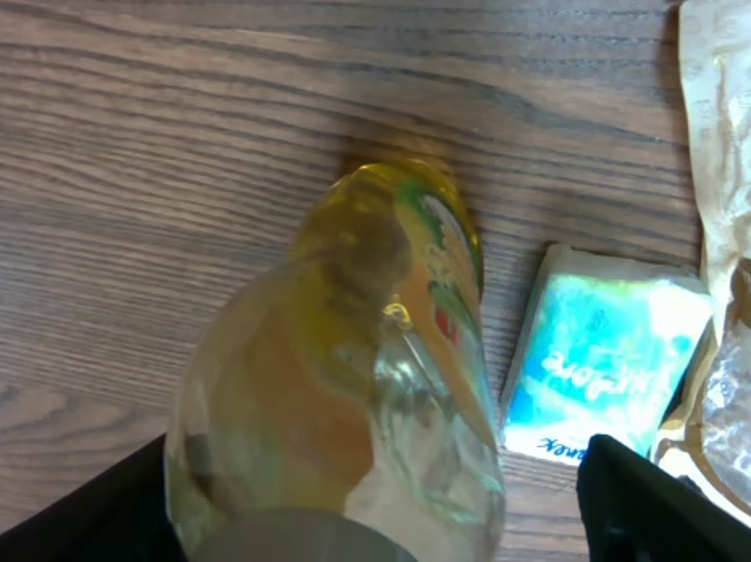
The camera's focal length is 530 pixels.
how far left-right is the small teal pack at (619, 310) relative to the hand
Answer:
Right by 0.070 m.
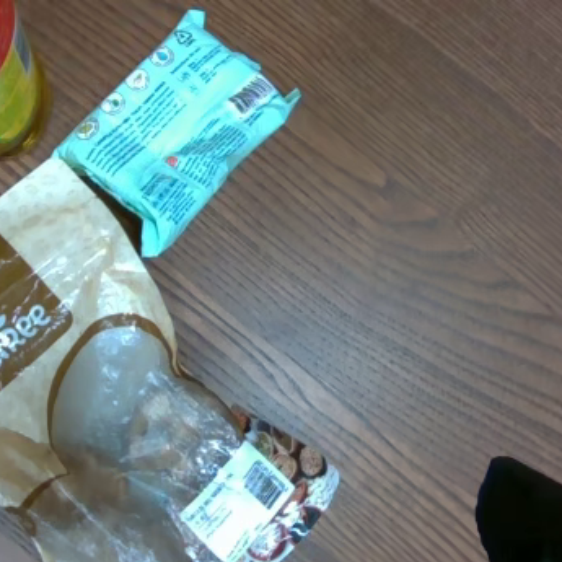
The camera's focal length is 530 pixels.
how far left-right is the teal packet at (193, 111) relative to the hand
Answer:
Left by 0.011 m.
